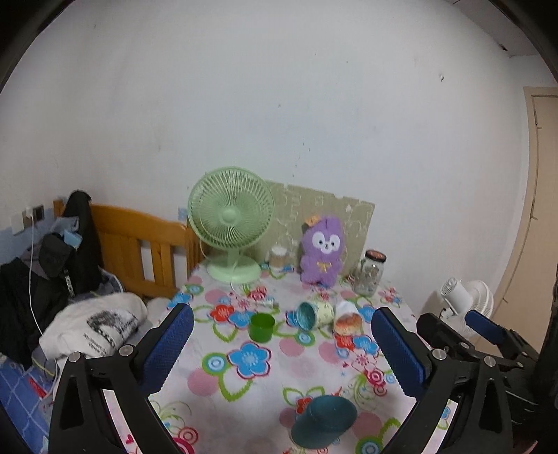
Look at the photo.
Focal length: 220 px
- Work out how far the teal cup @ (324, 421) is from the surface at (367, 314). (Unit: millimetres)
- Approx. 433 mm
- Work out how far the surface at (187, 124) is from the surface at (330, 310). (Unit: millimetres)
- Approx. 724 mm
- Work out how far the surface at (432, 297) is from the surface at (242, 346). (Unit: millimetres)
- Approx. 935 mm
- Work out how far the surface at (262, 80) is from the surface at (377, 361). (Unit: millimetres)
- Approx. 861 mm
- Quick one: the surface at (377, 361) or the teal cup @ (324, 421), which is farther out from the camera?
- The surface at (377, 361)
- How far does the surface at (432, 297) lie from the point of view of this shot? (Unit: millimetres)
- Approx. 836 mm
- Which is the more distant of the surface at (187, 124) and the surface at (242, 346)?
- The surface at (187, 124)
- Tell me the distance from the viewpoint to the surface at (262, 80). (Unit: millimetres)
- Approx. 554 mm
